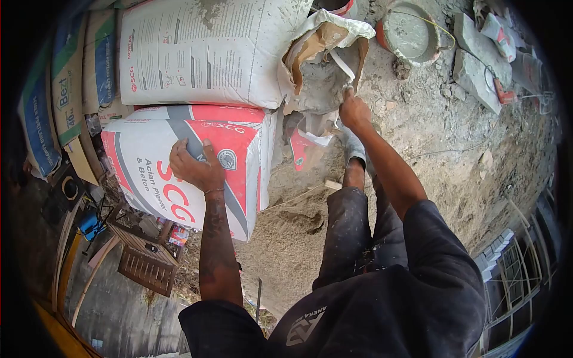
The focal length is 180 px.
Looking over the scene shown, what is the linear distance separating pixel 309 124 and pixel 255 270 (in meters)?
1.31

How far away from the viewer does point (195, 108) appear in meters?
0.45

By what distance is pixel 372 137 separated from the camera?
1.163ft

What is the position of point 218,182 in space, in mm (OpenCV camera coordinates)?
(-142, -3, 356)

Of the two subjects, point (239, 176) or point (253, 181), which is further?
point (253, 181)

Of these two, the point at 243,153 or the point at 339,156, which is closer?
the point at 243,153

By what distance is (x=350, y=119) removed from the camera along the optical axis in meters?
0.39

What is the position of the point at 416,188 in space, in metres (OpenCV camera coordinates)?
(0.233, 0.007, 0.274)

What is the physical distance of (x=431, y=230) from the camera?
0.635 ft

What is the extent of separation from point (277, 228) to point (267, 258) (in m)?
0.28

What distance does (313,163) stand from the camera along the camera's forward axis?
861mm

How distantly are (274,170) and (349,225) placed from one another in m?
0.61

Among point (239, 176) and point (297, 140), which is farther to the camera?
point (297, 140)

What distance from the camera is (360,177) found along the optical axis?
691 millimetres

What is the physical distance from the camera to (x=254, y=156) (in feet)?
1.30

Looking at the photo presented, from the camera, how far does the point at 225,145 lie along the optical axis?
35.8 cm

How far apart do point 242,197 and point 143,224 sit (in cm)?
168.9

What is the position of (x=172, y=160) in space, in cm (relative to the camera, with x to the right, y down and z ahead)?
(-24.8, -5.1, 33.4)

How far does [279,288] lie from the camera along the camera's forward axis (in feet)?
4.09

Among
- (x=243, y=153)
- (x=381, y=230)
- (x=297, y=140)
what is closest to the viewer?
(x=243, y=153)

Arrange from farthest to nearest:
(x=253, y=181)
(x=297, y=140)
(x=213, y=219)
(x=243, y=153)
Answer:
(x=297, y=140), (x=253, y=181), (x=243, y=153), (x=213, y=219)

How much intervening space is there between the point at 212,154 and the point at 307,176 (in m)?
0.76

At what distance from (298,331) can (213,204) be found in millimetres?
273
